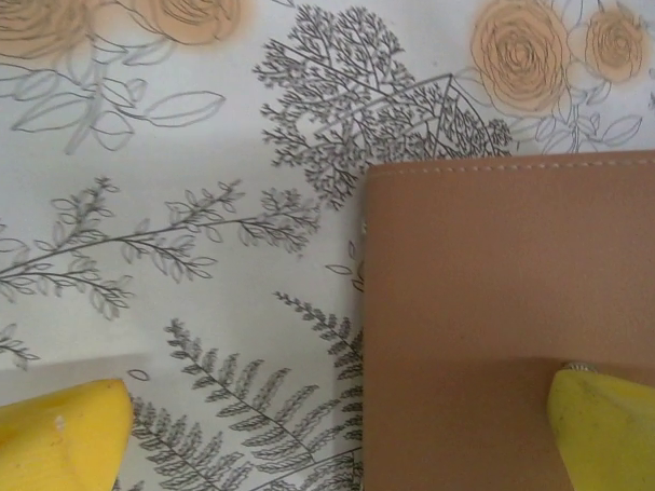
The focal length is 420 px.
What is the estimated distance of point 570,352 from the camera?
0.094 metres

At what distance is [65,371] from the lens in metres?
0.103

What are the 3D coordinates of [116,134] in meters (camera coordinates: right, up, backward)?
(-0.054, 0.028, -0.107)

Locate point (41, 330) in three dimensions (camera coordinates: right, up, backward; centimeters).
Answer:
(-7.0, -2.1, -10.2)

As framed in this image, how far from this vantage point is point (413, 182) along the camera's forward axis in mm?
110

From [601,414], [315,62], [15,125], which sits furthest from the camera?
[315,62]

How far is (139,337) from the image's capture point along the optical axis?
0.354 feet

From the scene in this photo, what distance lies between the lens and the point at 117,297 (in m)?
0.107

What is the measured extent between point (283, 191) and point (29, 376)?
78mm

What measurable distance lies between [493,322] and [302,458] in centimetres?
6.6

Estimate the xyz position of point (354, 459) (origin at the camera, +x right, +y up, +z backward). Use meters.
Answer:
(0.008, -0.063, -0.123)

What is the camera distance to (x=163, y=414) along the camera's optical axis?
109 millimetres

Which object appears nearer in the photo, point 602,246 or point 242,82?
point 602,246

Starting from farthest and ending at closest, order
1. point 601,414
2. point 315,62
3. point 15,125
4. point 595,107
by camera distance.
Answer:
1. point 595,107
2. point 315,62
3. point 15,125
4. point 601,414

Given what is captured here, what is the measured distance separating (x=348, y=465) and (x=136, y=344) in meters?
0.069

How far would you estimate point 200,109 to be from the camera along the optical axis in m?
0.112

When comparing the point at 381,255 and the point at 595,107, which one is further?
the point at 595,107

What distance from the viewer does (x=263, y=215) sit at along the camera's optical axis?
11.7 cm

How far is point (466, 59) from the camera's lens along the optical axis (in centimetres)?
13.4

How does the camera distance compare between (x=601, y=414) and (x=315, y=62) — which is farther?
(x=315, y=62)

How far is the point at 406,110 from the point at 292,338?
7.6 cm

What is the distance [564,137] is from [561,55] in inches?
1.14

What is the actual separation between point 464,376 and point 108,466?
8.2 centimetres
